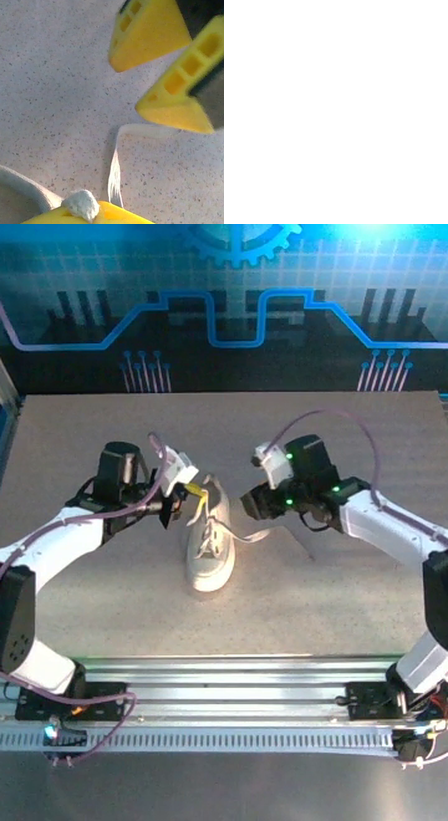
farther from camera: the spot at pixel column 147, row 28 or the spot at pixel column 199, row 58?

the spot at pixel column 147, row 28

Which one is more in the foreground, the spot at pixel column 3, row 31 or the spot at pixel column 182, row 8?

the spot at pixel column 182, row 8

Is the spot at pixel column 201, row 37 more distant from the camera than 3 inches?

yep

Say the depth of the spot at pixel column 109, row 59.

approximately 7.2 inches

